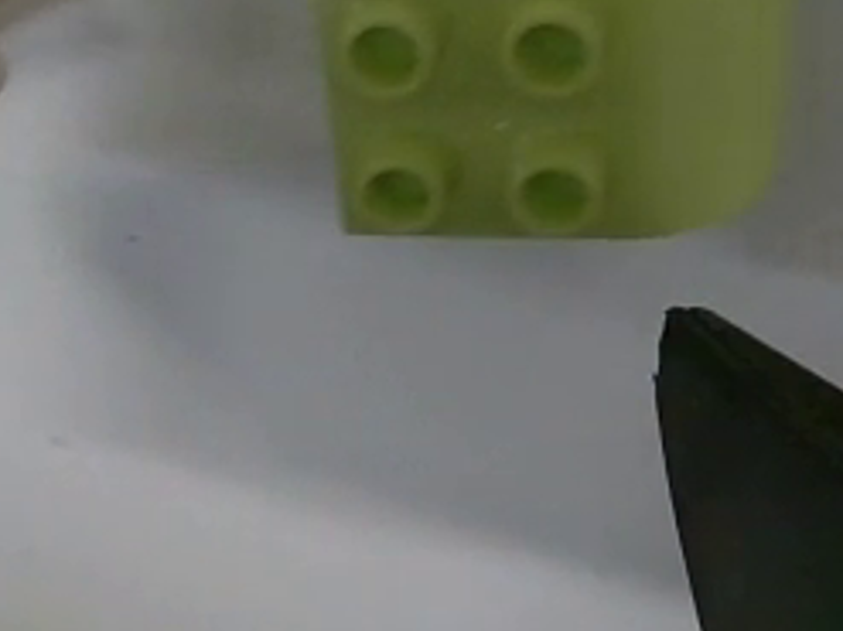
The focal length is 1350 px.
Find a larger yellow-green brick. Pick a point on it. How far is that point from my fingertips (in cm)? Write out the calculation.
Where the fingertips would meet: pixel (284, 336), depth ~ 14.9 cm
Larger yellow-green brick: pixel (561, 63), depth ~ 13.2 cm
Forward = object depth - fingertip depth = 13.2 - 14.9 = -1.7 cm
Right of the fingertips ~ 2.8 cm
Down from the fingertips ~ -2.9 cm
Distance = sqrt(forward**2 + right**2 + down**2) = sqrt((-1.7)**2 + 2.8**2 + (-2.9)**2) = 4.4 cm
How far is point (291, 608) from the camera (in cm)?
20.9
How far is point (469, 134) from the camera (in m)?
0.137
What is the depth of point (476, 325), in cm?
17.4
